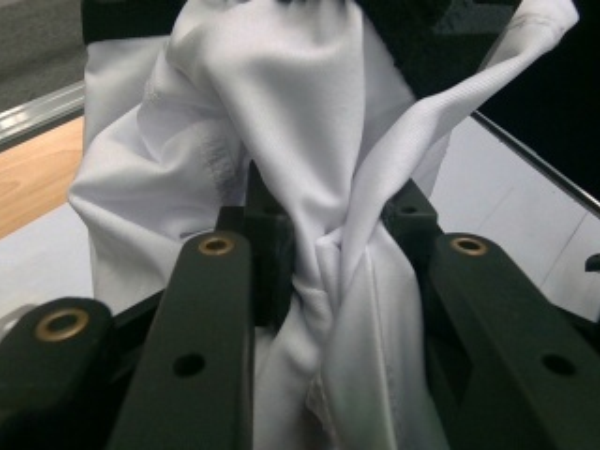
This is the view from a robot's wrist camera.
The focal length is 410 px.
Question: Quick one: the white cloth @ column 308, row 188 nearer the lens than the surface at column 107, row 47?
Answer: Yes

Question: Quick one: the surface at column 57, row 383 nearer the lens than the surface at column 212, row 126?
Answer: Yes

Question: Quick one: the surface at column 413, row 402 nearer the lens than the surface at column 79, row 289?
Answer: Yes

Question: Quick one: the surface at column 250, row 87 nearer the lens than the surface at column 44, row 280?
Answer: Yes

